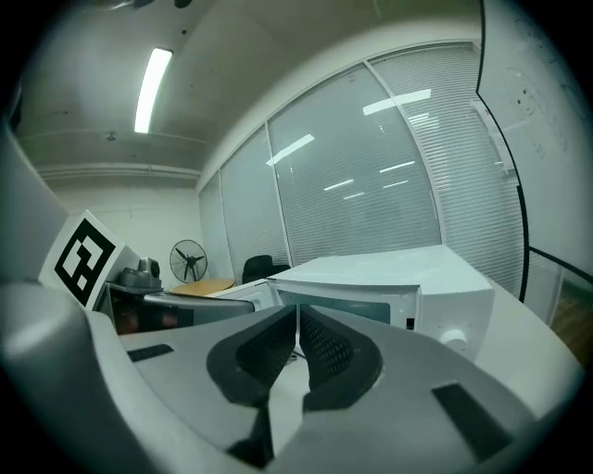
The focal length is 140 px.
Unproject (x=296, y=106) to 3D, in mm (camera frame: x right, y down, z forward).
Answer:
(9, -1201, 1041)

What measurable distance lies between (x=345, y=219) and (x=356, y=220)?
0.076 meters

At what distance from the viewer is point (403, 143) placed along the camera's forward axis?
626mm

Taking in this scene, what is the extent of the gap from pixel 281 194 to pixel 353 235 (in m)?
0.715

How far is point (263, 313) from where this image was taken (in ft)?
0.272

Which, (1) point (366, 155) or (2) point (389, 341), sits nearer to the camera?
(2) point (389, 341)

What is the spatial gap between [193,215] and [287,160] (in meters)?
2.437

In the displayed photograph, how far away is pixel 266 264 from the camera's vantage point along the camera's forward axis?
122.4 centimetres

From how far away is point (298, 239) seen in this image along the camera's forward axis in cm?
114.6

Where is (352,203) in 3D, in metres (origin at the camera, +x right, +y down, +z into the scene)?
(0.369, -0.205, 0.865)

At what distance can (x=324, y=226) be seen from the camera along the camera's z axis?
100.0 cm

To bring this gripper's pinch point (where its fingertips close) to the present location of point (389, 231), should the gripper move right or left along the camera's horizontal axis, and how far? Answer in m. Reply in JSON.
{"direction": "right", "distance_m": 0.563}

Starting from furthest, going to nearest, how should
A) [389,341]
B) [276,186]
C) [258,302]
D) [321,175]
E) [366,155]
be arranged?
1. [276,186]
2. [321,175]
3. [366,155]
4. [258,302]
5. [389,341]

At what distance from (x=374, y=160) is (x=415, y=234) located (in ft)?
1.672

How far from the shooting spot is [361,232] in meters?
0.846

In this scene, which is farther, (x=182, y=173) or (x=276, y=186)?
(x=182, y=173)

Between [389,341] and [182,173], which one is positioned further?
[182,173]

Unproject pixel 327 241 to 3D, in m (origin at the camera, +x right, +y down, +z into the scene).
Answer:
(0.228, 0.048, 0.995)

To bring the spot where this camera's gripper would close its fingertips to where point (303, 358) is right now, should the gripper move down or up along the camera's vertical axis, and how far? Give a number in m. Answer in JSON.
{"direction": "down", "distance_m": 0.303}

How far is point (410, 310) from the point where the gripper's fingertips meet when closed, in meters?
0.183

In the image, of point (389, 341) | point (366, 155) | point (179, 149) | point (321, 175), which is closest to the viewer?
point (389, 341)

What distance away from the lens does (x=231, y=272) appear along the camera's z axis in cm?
189.4

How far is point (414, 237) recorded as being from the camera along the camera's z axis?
25.81 inches

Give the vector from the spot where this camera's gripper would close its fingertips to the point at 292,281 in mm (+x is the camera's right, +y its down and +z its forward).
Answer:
(-1, 53, 196)

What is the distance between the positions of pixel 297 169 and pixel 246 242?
1.008 m

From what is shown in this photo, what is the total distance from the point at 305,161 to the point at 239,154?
107.0 centimetres

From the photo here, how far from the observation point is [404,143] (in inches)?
24.57
